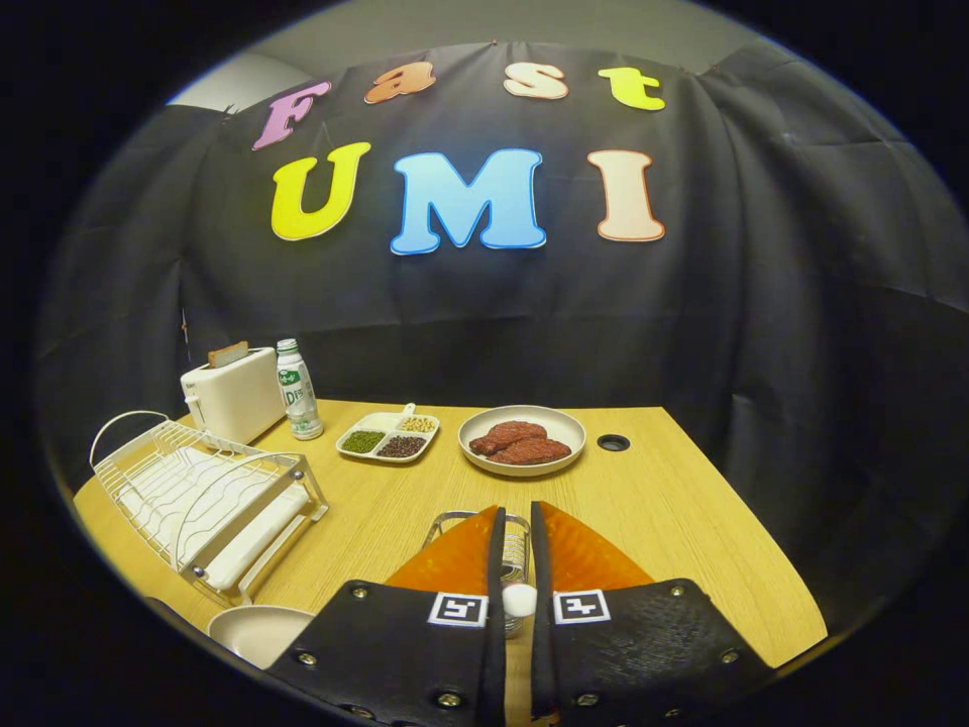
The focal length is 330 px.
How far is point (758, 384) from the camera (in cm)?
67.1
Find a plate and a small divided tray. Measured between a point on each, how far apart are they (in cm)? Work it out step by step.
Plate: at (565, 430), depth ≈ 55.8 cm
Small divided tray: at (381, 422), depth ≈ 57.8 cm
Gap in the image plane ≈ 34.0 cm
Depth gap = 57.8 - 55.8 = 2.0 cm
Straight-line distance = √(gap in the image plane² + depth gap²) = √(34.0² + 2.0²) = 34.1 cm
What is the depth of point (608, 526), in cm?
32.9
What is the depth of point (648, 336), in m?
0.764
